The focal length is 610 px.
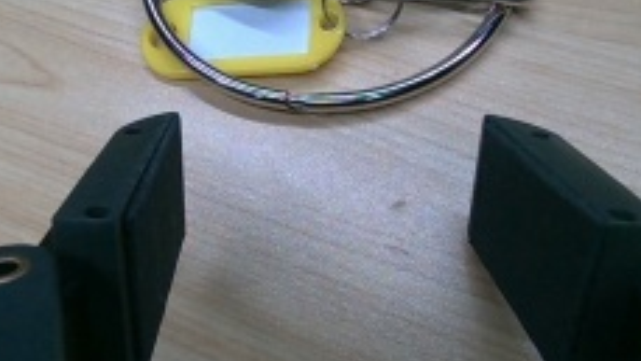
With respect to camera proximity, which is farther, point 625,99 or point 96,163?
point 625,99

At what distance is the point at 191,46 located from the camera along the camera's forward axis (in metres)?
0.135

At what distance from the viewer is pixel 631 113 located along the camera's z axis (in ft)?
0.406

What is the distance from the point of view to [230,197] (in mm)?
122

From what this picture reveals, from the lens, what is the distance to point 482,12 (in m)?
0.137

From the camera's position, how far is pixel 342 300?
111mm

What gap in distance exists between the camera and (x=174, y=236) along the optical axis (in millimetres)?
93

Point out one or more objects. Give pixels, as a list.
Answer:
- key ring [289,102]

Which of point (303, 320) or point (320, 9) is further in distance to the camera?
point (320, 9)

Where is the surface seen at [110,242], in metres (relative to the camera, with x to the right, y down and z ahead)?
(-0.023, 0.007, 0.065)

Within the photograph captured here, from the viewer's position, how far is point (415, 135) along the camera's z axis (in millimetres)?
125

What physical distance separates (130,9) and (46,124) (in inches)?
1.44

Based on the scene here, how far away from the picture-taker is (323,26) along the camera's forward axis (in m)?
0.132

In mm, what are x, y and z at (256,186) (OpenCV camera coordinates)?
(-13, 1, 123)

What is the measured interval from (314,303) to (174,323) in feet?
0.085

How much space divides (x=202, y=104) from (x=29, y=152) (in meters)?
0.040

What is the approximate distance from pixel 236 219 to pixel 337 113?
0.031m

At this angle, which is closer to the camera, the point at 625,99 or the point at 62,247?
the point at 62,247
